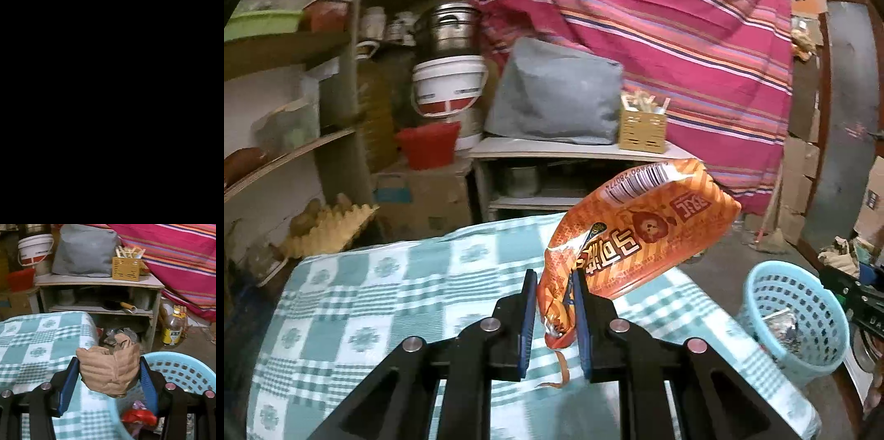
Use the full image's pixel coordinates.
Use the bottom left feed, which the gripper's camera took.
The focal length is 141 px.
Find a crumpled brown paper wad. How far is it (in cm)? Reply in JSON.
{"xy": [109, 373], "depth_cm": 9.8}
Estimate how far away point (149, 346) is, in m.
0.945
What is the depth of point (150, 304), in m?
0.846
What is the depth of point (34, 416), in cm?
4.7
